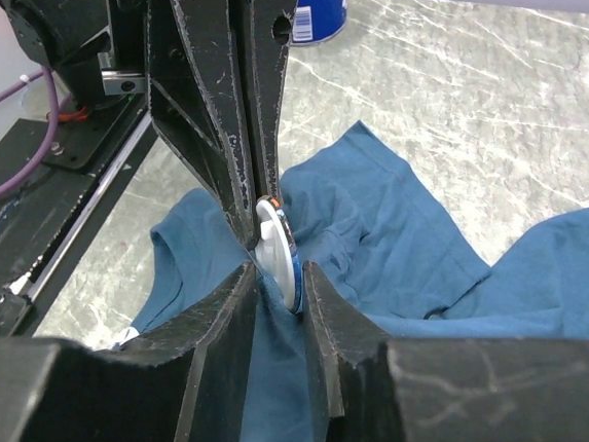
Input: Which object, point (124, 303) or point (192, 47), has more distance to the camera?
Output: Point (124, 303), I'd say.
Input: Which is nearest the camera out of point (428, 137) and point (169, 58)?
Output: Point (169, 58) is in front.
Input: please estimate depth for point (145, 170)
Output: 384 millimeters, roughly.
Input: How far off is point (504, 250) from point (145, 170)?
Output: The distance is about 321 millimeters.
Input: delta depth point (438, 0) vs point (504, 250)?
Output: It's 178 millimeters deeper.
Input: Please estimate how far point (124, 303) lies from point (169, 58).
Output: Roughly 217 millimeters in a straight line.
